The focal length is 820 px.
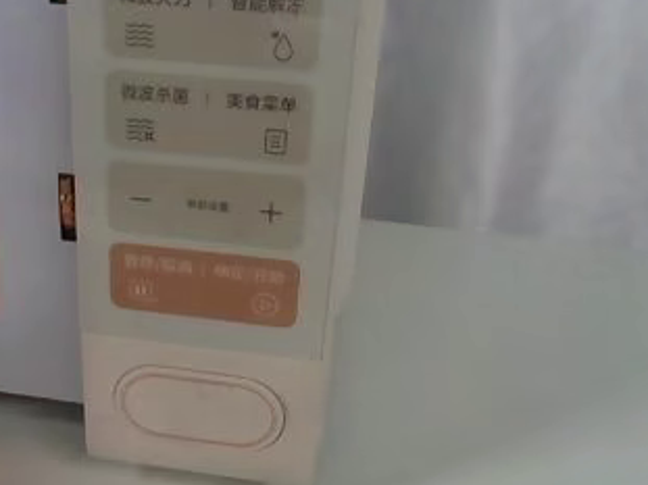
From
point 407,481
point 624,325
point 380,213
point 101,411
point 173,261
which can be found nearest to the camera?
point 173,261

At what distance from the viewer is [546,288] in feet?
1.548

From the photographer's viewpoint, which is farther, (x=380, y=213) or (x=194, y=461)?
(x=380, y=213)

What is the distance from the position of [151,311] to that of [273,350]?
1.60 inches

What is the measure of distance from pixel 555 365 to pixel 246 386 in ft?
0.623

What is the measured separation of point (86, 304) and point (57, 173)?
44 millimetres

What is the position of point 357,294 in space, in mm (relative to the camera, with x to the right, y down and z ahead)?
(17, 28, 441)

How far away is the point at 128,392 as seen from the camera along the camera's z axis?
0.269 metres

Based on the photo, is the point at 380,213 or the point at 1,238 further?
the point at 380,213

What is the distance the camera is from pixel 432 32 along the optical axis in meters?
0.572

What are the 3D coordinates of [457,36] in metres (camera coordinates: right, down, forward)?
(0.088, -0.139, 0.572)

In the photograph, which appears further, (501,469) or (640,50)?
(640,50)

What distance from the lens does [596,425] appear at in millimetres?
360

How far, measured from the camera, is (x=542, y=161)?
0.601m

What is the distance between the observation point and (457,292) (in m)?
0.455

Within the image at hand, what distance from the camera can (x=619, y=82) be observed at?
57.7cm

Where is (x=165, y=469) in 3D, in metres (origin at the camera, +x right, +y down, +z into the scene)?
(-0.059, 0.085, 0.301)

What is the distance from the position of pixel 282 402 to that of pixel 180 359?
1.42 inches

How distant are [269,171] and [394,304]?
21.5cm

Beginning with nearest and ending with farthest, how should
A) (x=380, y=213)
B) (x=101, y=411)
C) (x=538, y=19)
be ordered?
(x=101, y=411) → (x=538, y=19) → (x=380, y=213)

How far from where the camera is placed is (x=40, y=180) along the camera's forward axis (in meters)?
0.241

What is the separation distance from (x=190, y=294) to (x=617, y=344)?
25.4 cm

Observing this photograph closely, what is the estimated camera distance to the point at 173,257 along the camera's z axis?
0.810 feet
